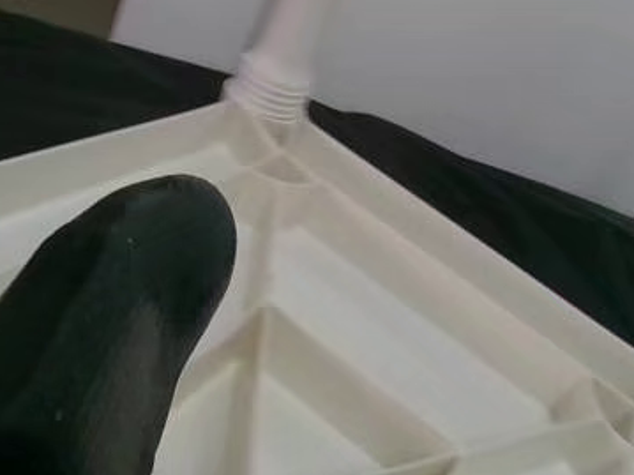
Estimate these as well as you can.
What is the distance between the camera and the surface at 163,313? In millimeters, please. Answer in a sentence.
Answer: From the lens, the surface at 163,313 is about 78 millimeters away.
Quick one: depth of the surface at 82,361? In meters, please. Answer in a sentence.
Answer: The surface at 82,361 has a depth from the camera of 0.065 meters.
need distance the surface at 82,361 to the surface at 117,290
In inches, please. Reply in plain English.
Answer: Straight-line distance, the surface at 82,361 to the surface at 117,290: 0.3 inches.
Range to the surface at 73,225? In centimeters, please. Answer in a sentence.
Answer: Measured from the camera, the surface at 73,225 is 8.0 centimeters away.
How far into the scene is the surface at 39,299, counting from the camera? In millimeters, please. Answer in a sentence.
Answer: In this image, the depth of the surface at 39,299 is roughly 69 millimeters.
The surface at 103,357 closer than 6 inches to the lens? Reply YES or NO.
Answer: YES
